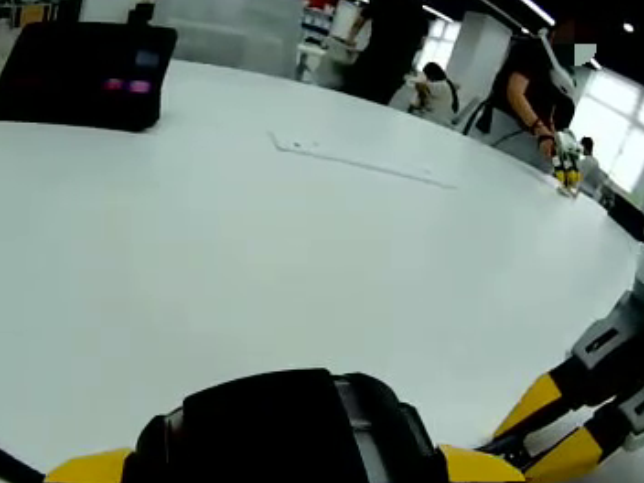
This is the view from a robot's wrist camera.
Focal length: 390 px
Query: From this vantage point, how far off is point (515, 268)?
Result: 0.435 m
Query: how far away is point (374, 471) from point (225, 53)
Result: 1.190 m
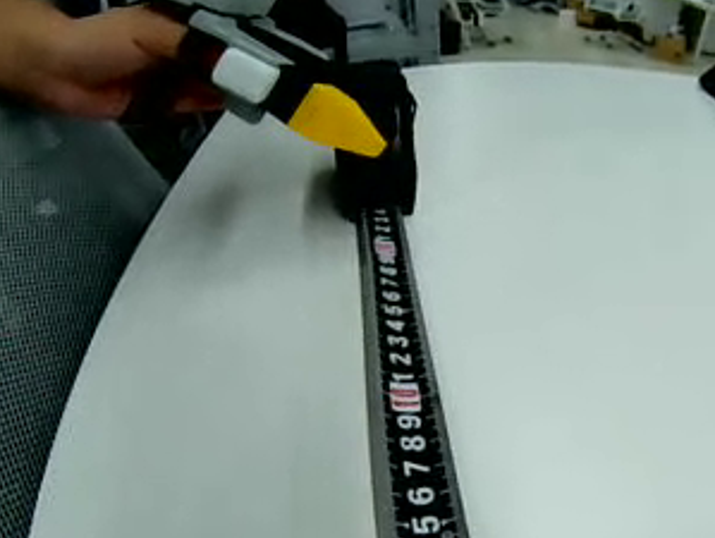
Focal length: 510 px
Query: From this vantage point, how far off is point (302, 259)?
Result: 0.275 m
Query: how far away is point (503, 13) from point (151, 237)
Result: 5.504 m
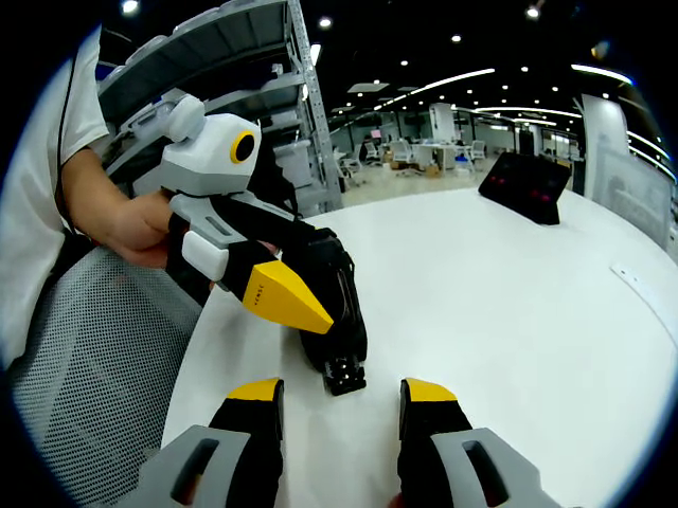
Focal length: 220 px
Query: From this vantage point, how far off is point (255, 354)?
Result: 0.186 m
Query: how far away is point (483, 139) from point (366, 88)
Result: 3.167 m
